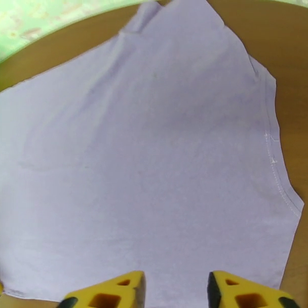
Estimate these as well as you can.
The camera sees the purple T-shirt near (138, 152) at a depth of 271 mm.
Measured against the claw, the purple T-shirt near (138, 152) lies left.
